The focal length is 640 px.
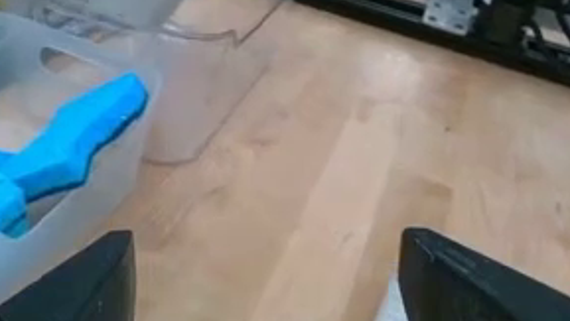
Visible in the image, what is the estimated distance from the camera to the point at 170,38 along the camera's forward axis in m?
0.383

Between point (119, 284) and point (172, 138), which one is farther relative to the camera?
point (172, 138)

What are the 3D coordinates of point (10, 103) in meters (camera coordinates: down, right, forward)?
(-0.041, -0.196, 0.433)

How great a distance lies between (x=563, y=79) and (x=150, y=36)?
51.3 centimetres

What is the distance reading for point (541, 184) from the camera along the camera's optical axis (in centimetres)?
54.3

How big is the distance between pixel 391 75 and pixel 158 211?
33.1 cm

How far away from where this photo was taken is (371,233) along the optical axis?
1.446 feet

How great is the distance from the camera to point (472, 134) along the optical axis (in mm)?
588

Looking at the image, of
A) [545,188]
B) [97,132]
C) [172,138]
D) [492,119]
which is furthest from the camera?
[492,119]

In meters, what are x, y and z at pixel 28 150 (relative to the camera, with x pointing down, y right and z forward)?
(-0.005, -0.139, 0.332)

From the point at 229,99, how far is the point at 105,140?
172 mm

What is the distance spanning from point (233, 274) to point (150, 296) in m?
0.053

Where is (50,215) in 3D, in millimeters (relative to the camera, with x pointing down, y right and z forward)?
(27, -114, 299)

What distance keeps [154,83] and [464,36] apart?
454 millimetres

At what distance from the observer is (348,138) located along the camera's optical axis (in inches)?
21.01

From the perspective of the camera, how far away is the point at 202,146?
18.74 inches

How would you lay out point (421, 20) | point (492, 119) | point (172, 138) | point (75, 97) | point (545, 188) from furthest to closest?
point (421, 20) > point (492, 119) > point (545, 188) > point (172, 138) > point (75, 97)

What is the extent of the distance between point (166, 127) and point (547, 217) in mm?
293

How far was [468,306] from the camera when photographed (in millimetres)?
88

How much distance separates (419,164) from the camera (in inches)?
20.73

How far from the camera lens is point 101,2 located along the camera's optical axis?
1.371ft

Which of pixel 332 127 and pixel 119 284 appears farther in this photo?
pixel 332 127

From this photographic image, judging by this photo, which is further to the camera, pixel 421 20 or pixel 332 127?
pixel 421 20
